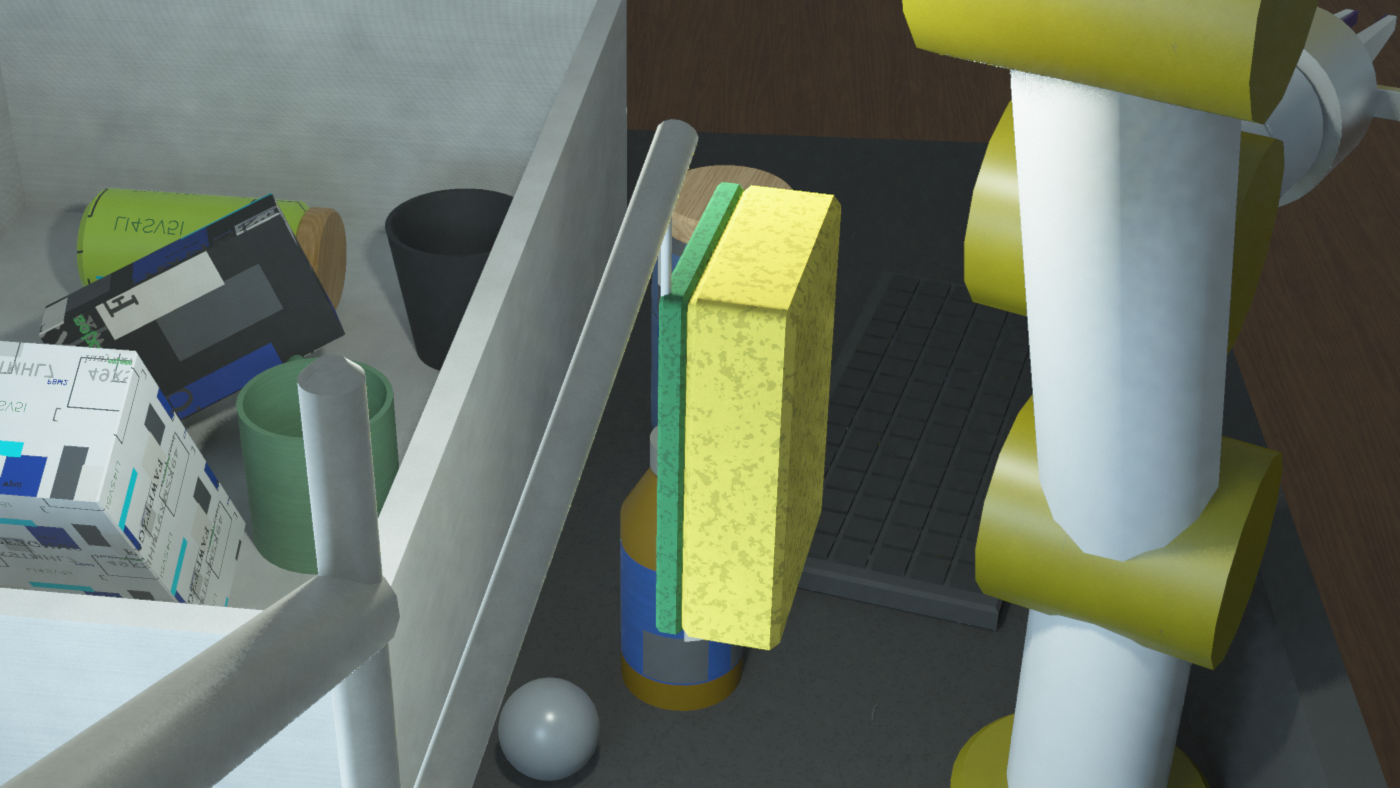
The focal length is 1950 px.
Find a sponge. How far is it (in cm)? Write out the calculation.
Pixel: (744, 412)
Opposite edges: (725, 642), (754, 186)
Apparent size = sqrt((754 - 725)^2 + (642 - 186)^2) = 457 px
True size: about 10.6 cm
Distance from the camera = focal length * true size / apparent size = 1950 * 10.6 / 457 = 45.2 cm
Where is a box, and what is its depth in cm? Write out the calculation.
Pixel: (206, 308)
Opposite edges: (152, 253), (224, 397)
Apparent size = sqrt((224 - 152)^2 + (397 - 253)^2) = 161 px
True size: about 8.5 cm
Distance from the camera = focal length * true size / apparent size = 1950 * 8.5 / 161 = 103.0 cm
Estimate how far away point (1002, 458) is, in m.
0.691
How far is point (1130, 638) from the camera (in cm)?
69.7
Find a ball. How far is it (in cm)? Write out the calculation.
Pixel: (549, 729)
Opposite edges: (513, 765), (585, 693)
Apparent size = sqrt((585 - 513)^2 + (765 - 693)^2) = 102 px
True size: about 4.2 cm
Distance from the camera = focal length * true size / apparent size = 1950 * 4.2 / 102 = 80.3 cm
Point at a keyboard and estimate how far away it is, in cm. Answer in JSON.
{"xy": [916, 448], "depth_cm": 102.0}
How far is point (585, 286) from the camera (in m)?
1.067
